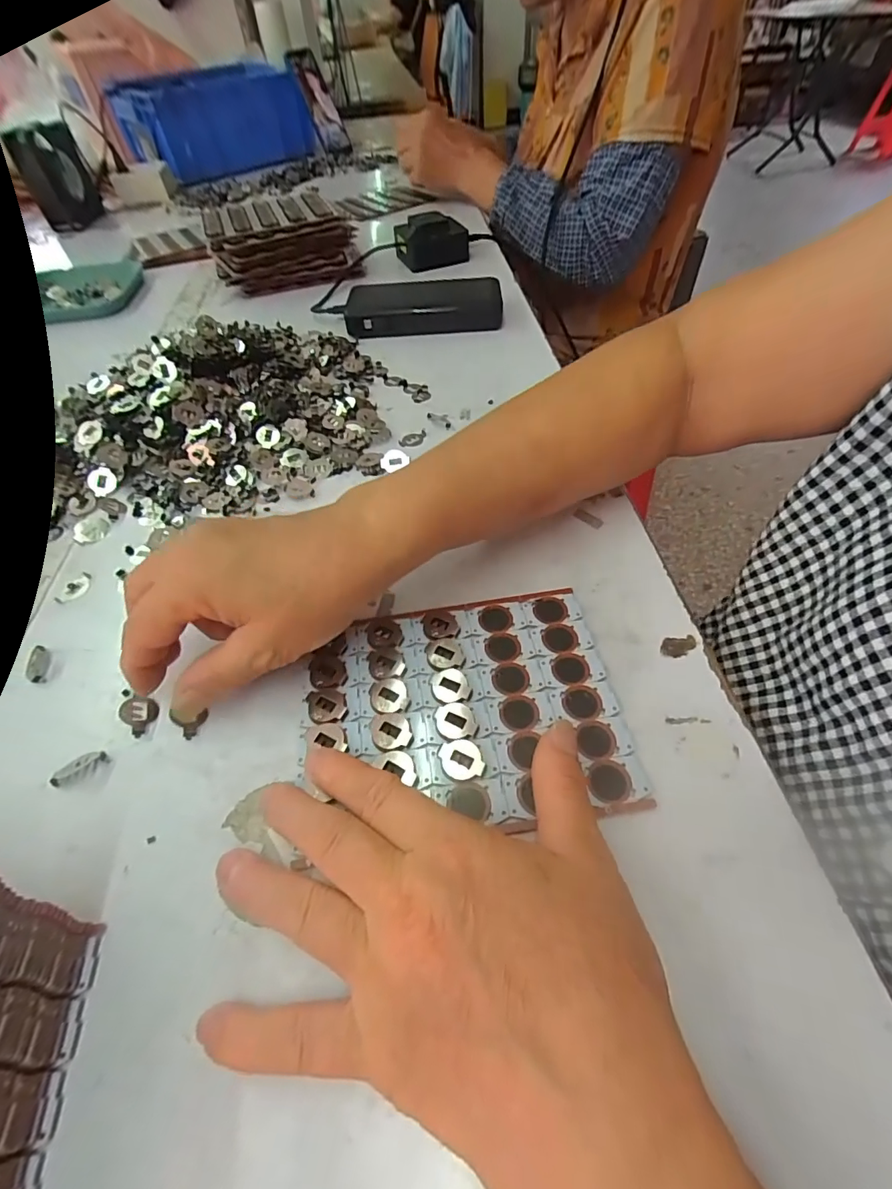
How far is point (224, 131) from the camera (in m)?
0.795
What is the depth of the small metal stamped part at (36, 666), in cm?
25.3
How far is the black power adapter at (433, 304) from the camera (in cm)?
48.2
